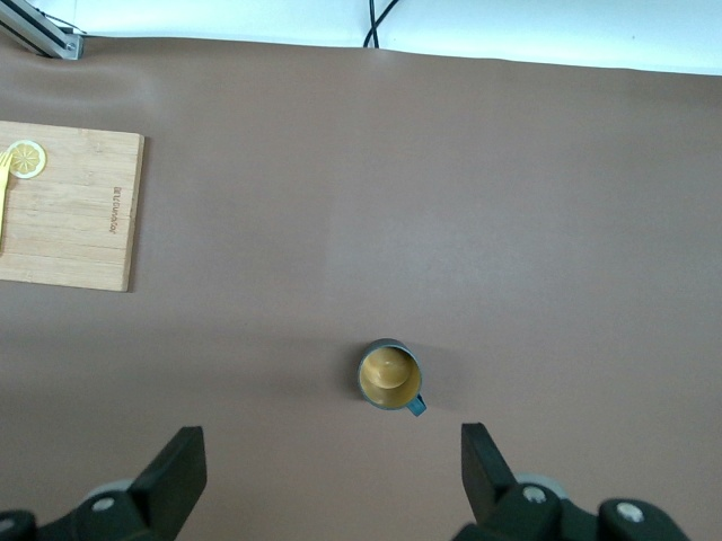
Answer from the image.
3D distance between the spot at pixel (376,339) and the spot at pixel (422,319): 7.5cm
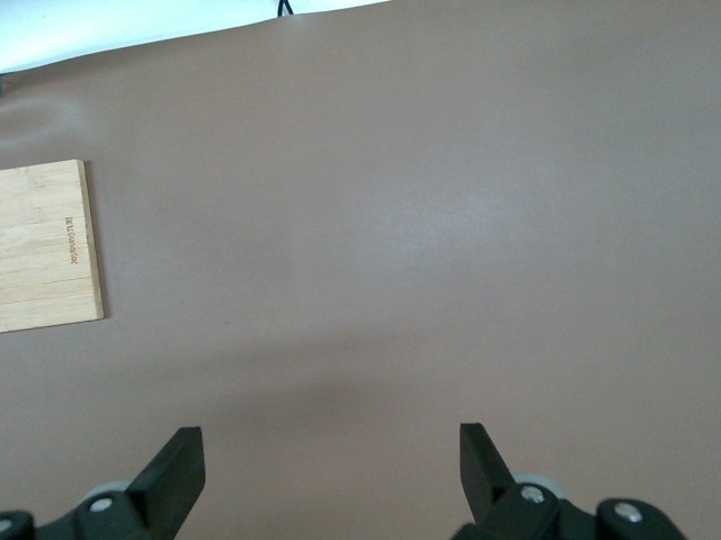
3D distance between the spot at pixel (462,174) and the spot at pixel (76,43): 61.5cm
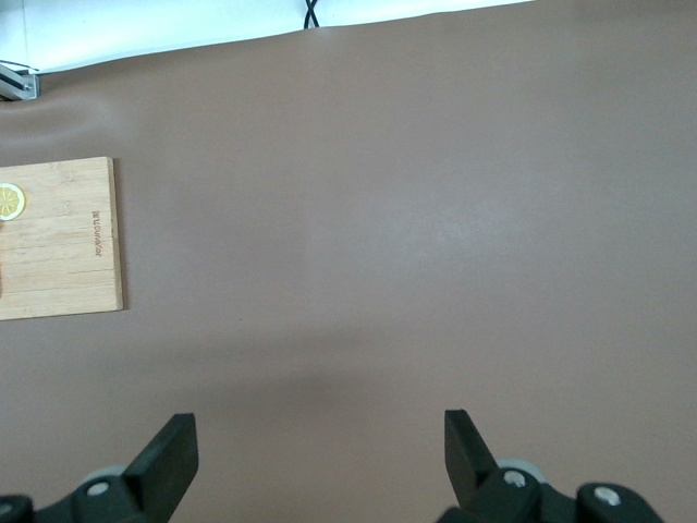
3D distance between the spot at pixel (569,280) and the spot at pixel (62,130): 81.7cm
